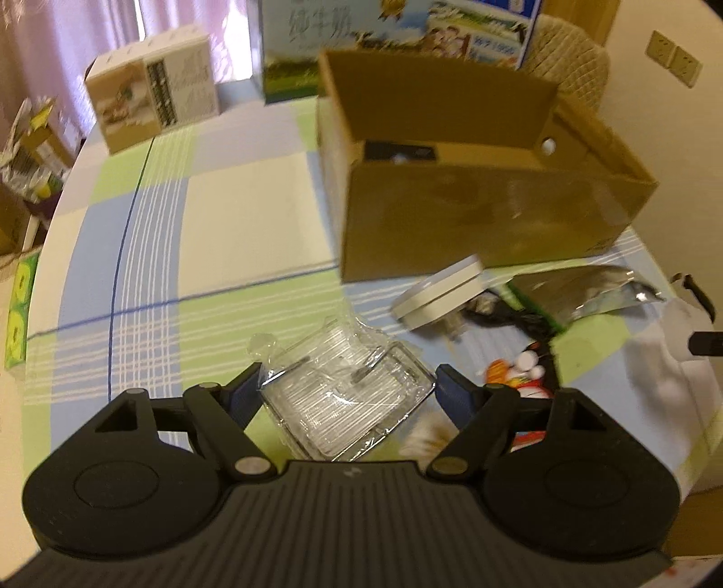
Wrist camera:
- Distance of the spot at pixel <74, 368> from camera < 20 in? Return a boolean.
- true
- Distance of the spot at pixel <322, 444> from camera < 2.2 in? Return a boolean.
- false
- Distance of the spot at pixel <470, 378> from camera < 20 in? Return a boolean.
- true
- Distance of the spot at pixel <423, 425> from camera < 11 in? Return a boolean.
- true
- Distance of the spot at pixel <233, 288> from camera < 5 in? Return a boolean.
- false
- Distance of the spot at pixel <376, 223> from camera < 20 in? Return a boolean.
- true
